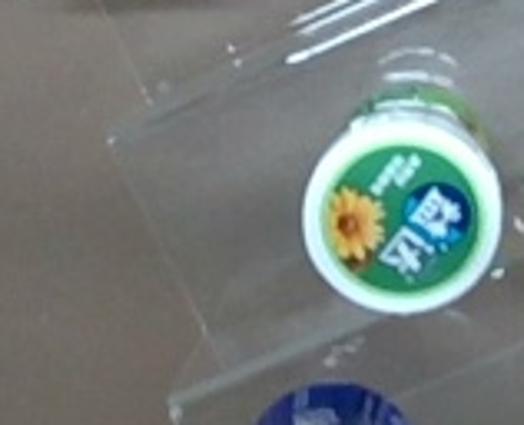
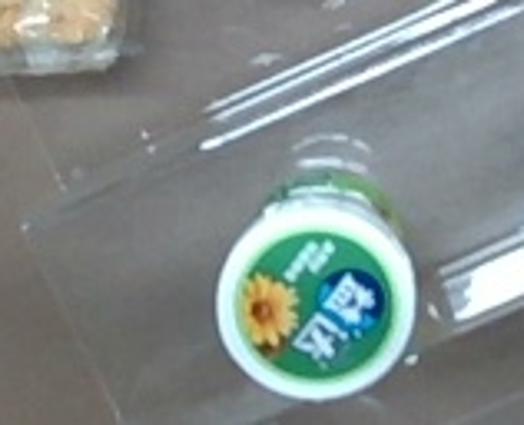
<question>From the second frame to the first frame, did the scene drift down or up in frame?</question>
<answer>up</answer>
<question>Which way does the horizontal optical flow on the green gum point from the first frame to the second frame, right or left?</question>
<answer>left</answer>
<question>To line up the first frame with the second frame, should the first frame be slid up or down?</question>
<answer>down</answer>
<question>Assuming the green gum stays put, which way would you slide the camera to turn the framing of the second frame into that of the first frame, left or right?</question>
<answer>left</answer>
